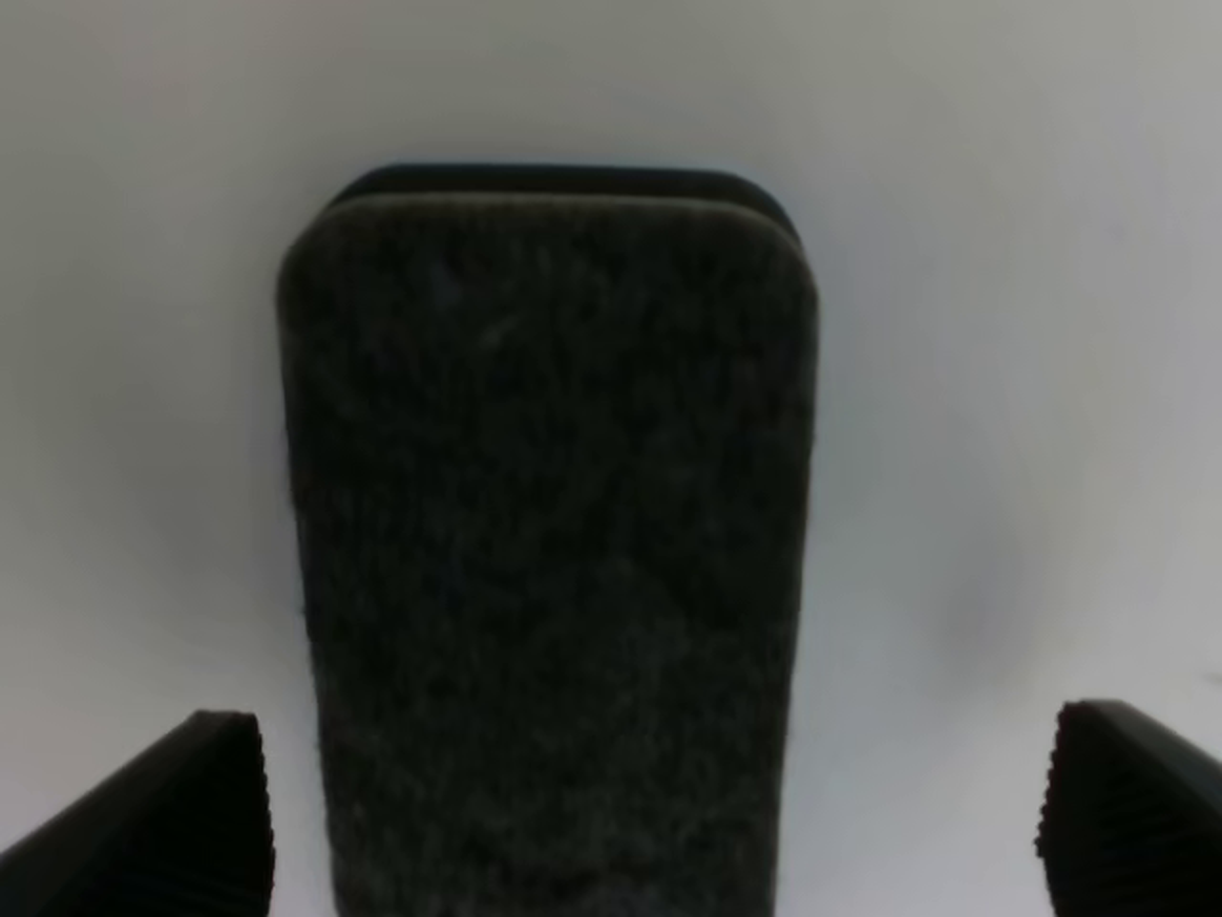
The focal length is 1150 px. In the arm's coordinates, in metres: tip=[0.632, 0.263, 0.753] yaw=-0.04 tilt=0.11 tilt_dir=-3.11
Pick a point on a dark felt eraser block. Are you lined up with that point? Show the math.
Dark felt eraser block: pixel (543, 553)
Where the gripper would land: (652, 746)
Error right in the picture: about -0.010 m
Error up in the picture: about 0.027 m
Picture right, in the arm's axes = (cos(yaw), sin(yaw)) = (cos(-0.04), sin(-0.04)) = (0.999, -0.040)
Picture up, in the arm's axes = (-sin(yaw), cos(yaw)) = (0.040, 0.999)
Move = error right * picture right + error up * picture up = -0.010 * (0.999, -0.040) + 0.027 * (0.040, 0.999) = (-0.009, 0.027) m
Goal = tip + move = (0.632, 0.263) + (-0.009, 0.027) = (0.623, 0.290) m
Length of the move = sqrt((-0.009)^2 + 0.027^2) = 0.028 m
Lined up (within 0.02 m)? 0.028 >= 0.02, so no
